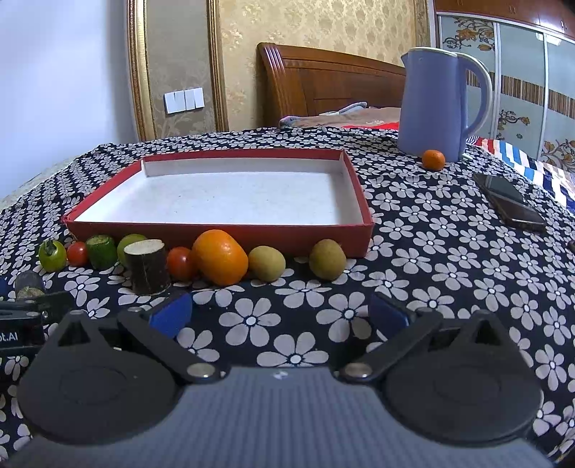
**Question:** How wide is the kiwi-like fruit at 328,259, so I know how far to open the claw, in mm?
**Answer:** Looks like 29 millimetres.

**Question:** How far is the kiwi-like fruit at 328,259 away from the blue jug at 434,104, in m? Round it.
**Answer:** Roughly 0.44 metres.

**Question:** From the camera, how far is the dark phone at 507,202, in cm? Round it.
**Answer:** That's 28 centimetres.

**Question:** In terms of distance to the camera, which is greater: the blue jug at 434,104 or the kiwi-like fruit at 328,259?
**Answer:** Probably the blue jug.

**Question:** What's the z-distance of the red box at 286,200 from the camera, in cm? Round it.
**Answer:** 31 centimetres, roughly.

